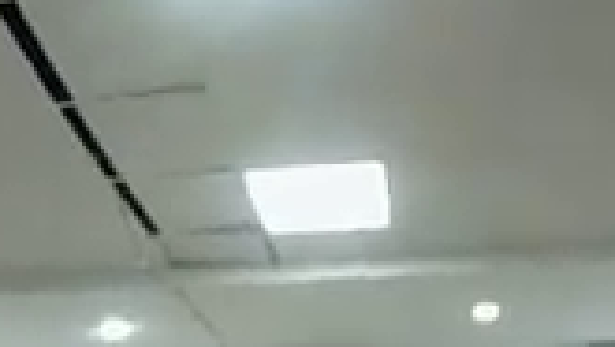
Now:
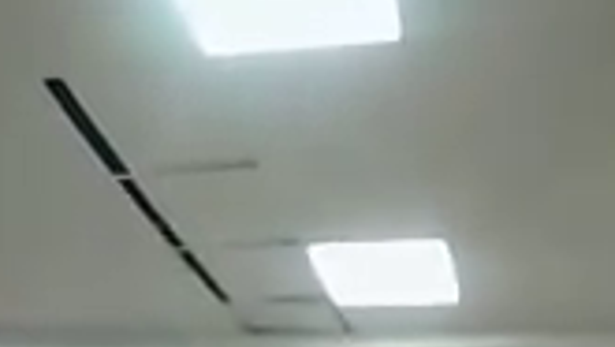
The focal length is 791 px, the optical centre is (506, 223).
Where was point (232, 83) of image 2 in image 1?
[192, 3]
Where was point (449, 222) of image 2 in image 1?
[389, 143]
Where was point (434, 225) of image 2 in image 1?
[374, 147]
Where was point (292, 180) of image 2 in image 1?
[238, 104]
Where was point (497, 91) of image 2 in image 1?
[452, 10]
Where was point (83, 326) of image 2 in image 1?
[7, 269]
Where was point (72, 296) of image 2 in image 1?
out of view
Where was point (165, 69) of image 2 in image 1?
out of view
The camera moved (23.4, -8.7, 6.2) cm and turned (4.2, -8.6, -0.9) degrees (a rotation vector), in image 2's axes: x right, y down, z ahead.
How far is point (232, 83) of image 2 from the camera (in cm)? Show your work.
Same point in image 1: (192, 3)
Lens distortion: too large to triangulate
Depth by eye ≈ 231.3 cm
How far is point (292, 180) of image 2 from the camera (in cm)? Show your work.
Same point in image 1: (238, 104)
Lens distortion: too large to triangulate
Depth by eye ≈ 281.9 cm
